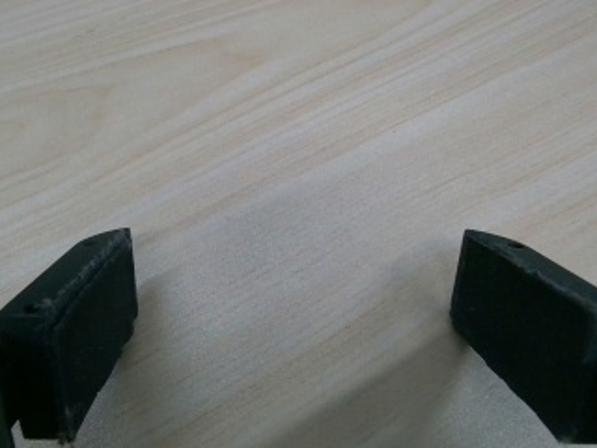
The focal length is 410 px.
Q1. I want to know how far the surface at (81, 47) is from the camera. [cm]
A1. 15.1 cm

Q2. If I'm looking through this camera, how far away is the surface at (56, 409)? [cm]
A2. 6.1 cm

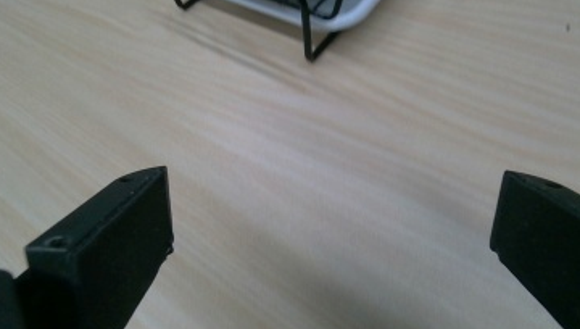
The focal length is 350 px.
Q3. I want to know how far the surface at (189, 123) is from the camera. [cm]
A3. 18.7 cm

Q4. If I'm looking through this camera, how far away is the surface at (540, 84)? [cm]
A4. 17.6 cm

